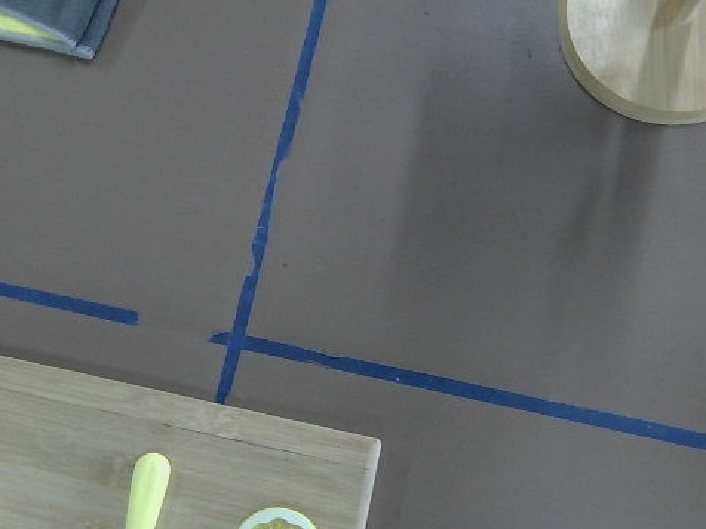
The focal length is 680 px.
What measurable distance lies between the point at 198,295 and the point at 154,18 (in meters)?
0.207

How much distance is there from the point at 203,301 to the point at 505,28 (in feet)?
0.917

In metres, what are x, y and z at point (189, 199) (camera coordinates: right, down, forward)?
(-0.113, -0.045, 0.485)

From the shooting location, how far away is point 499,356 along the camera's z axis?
0.438 metres

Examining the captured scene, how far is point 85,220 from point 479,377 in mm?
294

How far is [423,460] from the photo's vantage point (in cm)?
43.5

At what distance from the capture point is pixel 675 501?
16.08 inches

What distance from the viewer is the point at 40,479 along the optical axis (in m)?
0.444

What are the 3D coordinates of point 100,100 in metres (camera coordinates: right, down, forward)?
(-0.181, -0.118, 0.507)

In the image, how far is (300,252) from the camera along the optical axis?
0.468 meters

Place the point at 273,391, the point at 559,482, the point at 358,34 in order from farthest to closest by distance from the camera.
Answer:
the point at 358,34
the point at 273,391
the point at 559,482

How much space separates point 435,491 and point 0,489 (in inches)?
10.88

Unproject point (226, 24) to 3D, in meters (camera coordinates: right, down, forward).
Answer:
(-0.090, -0.172, 0.503)

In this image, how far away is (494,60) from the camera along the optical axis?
47.0 cm

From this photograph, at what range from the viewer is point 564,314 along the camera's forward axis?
0.437m

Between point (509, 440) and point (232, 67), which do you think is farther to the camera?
point (232, 67)

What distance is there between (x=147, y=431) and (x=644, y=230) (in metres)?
0.346

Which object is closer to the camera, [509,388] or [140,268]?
[509,388]

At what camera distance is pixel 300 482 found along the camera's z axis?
0.424m

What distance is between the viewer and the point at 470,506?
426mm

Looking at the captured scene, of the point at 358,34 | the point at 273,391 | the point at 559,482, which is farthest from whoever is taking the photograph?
the point at 358,34

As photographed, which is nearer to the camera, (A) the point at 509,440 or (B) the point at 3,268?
(A) the point at 509,440

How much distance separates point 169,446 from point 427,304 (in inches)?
7.39
